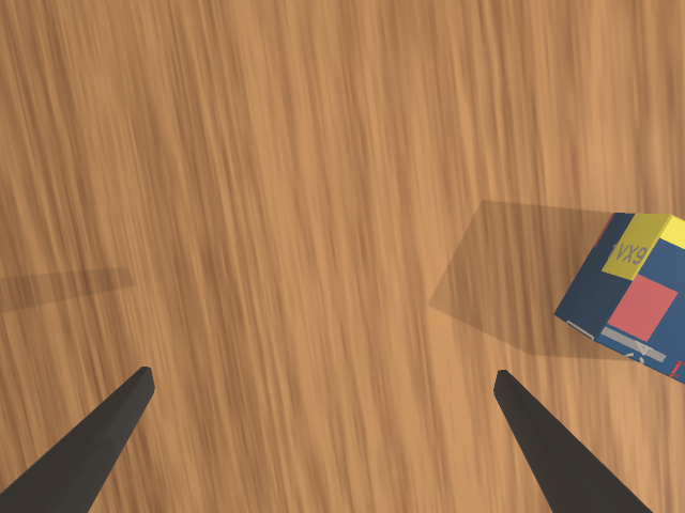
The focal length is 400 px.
* **camera range to the box seen at [634, 291]:** 7 in
* **viewer distance to the spot at pixel [654, 387]:** 9 in
* **the spot at pixel [291, 305] depth (from camera):** 10 in
* **distance from camera to the spot at pixel [88, 236]:** 10 in
* **the spot at pixel [291, 305] distance from the box seen at [634, 291]:** 7 in
* **estimated depth of the spot at pixel [471, 48]:** 9 in
* **true distance the spot at pixel [605, 404] to the spot at pixel [654, 387]:** 1 in
